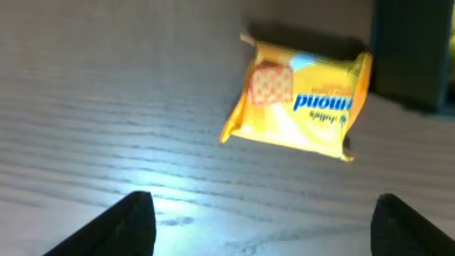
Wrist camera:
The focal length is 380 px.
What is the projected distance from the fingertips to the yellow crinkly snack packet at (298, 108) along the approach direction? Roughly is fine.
~101 millimetres

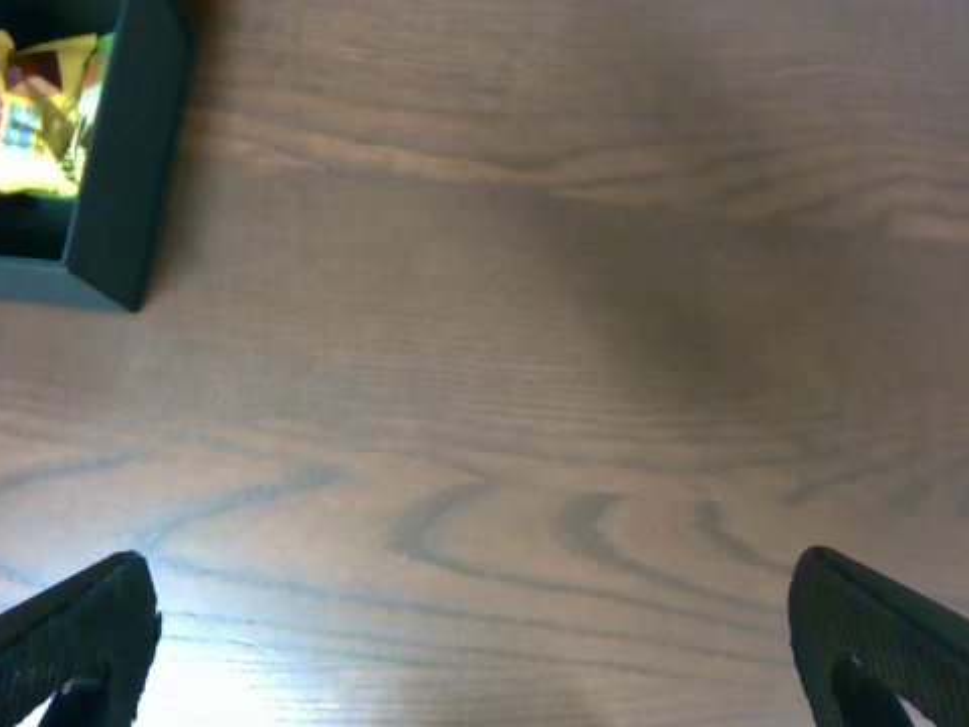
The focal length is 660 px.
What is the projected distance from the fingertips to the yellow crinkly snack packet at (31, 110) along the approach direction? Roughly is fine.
~301 millimetres

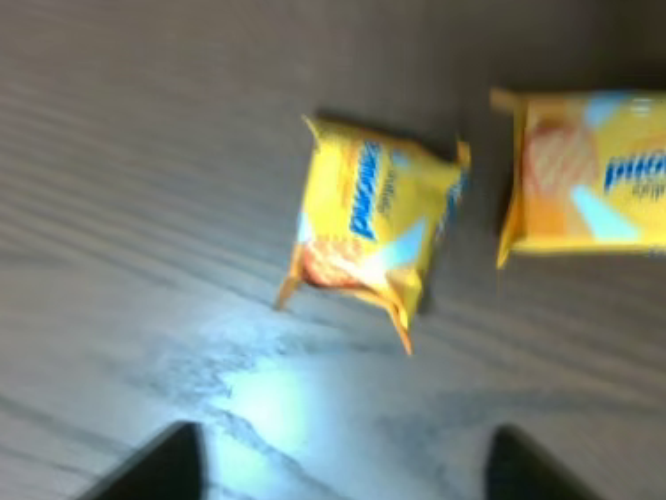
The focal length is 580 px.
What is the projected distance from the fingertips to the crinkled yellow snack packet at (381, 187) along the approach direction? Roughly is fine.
~105 millimetres

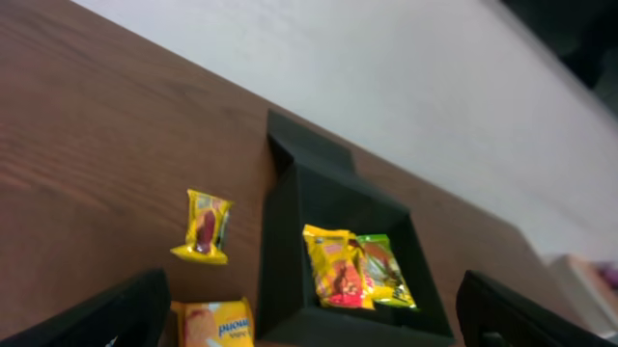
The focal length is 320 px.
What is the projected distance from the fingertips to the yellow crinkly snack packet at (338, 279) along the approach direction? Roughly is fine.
~192 millimetres

